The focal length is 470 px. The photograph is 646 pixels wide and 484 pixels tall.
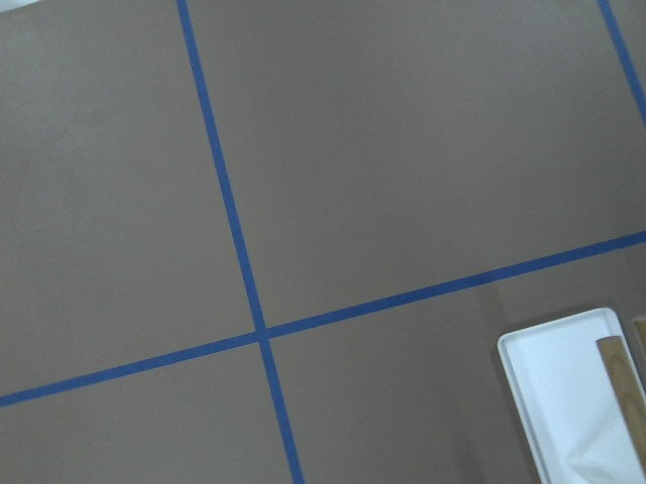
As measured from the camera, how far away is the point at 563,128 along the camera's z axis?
0.439 metres

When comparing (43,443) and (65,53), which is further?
(65,53)

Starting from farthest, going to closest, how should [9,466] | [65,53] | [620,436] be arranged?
1. [65,53]
2. [9,466]
3. [620,436]

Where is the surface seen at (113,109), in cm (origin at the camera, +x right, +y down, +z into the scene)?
(-21.2, -13.7, 47.4)

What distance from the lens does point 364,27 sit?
46.4 cm

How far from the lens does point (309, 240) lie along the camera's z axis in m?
0.445

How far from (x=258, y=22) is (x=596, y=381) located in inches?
18.27

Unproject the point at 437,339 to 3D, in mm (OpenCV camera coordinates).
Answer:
(104, 86, 427)

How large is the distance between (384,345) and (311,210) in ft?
0.470

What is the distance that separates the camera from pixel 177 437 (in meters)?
0.434

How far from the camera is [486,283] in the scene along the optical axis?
429 mm

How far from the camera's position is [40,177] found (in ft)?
1.547

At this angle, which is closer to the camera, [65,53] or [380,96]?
[380,96]

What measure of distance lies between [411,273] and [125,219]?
11.07 inches

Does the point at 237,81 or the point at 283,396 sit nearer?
the point at 283,396

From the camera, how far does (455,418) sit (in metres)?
0.418

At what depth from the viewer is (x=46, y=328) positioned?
454mm

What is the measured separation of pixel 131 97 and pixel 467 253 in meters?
0.365

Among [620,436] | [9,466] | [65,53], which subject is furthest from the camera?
[65,53]

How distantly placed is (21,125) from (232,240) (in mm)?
253

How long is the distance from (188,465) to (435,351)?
0.818 feet

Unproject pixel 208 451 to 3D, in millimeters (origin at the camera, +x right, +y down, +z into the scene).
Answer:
(-106, 190, 431)

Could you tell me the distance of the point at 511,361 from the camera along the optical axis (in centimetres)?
41.8
